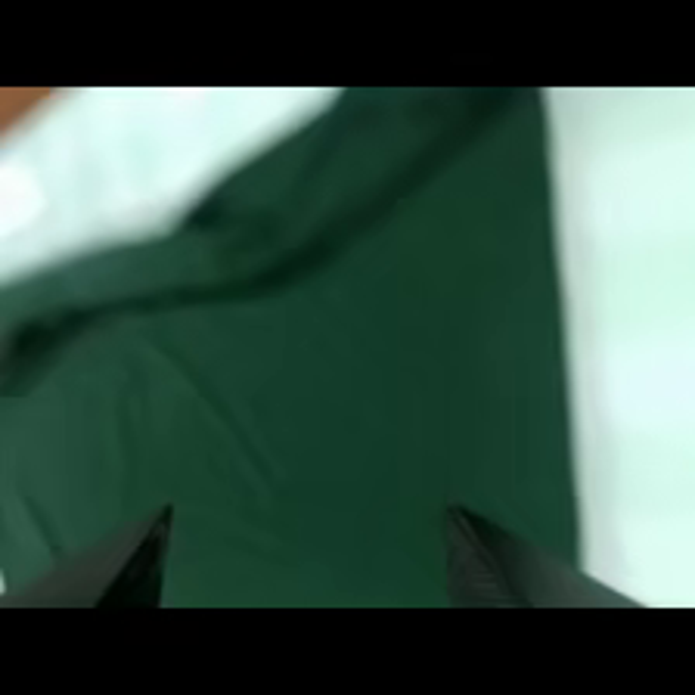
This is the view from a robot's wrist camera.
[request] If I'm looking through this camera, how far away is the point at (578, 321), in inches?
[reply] The depth of the point at (578, 321) is 11.4 inches.
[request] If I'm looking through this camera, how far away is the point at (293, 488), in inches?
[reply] The depth of the point at (293, 488) is 14.7 inches.
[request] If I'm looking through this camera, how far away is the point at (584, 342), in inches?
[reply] The depth of the point at (584, 342) is 11.3 inches.
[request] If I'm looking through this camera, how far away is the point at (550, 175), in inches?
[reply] The depth of the point at (550, 175) is 11.3 inches.
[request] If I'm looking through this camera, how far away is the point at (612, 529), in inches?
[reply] The depth of the point at (612, 529) is 11.5 inches.
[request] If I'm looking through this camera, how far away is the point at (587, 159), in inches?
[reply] The depth of the point at (587, 159) is 10.9 inches.
